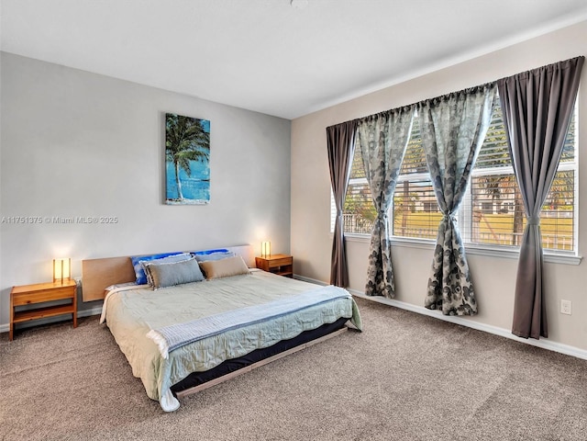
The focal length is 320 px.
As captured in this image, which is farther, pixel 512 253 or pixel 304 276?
pixel 304 276

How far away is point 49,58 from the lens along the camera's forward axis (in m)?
3.33

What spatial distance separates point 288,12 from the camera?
2547 mm

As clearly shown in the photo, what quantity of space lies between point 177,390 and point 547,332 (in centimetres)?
302

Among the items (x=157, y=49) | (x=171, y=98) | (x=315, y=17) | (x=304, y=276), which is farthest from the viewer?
(x=304, y=276)

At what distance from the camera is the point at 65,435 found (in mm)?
1767

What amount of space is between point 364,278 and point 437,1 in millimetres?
3135

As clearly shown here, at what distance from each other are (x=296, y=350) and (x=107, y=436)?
1463mm

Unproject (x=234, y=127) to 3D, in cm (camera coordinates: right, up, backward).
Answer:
(-88, 139, -483)

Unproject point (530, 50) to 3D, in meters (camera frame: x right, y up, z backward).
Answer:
(2.12, 1.52, -2.88)

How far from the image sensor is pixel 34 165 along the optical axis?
335cm

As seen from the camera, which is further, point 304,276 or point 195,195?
point 304,276

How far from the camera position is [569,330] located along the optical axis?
2711 millimetres

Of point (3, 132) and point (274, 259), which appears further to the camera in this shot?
point (274, 259)

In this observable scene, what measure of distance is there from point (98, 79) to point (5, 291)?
8.07ft

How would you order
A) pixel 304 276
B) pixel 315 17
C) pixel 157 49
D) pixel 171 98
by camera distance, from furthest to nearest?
pixel 304 276 → pixel 171 98 → pixel 157 49 → pixel 315 17

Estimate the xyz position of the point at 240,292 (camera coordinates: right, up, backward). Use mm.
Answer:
(-545, -745, -3342)

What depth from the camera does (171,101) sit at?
13.8ft

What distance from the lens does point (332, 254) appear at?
15.5ft

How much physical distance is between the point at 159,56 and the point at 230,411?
10.6 feet

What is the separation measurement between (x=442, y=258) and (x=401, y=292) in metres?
0.76

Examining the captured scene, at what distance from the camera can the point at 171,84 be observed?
3969 millimetres

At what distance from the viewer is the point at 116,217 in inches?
152
